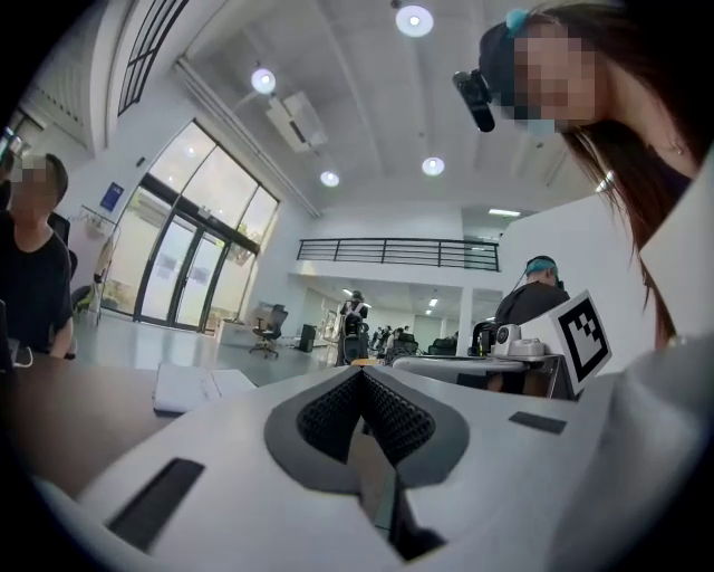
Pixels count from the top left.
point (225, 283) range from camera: 370 centimeters
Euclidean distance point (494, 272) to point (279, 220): 603 centimeters
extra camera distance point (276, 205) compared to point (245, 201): 101 centimeters
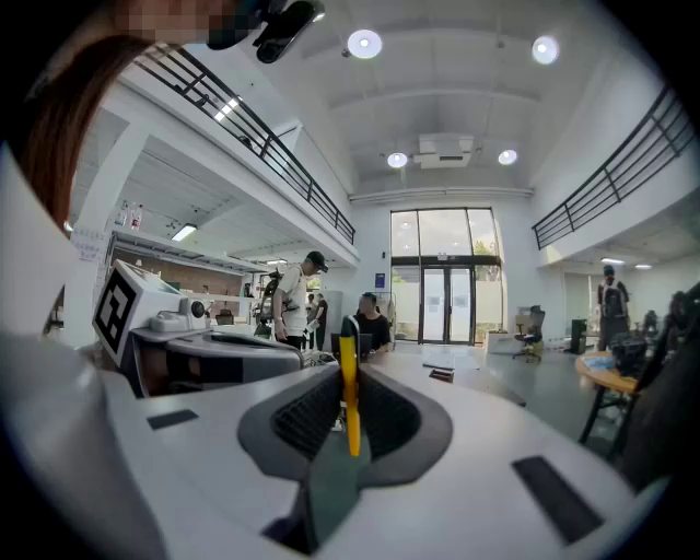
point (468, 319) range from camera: 420 centimeters
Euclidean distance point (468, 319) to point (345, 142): 611 centimeters
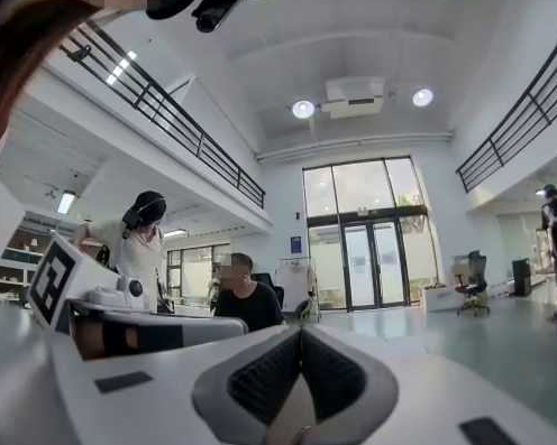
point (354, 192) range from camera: 449 centimeters
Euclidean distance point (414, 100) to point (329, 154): 272 centimeters
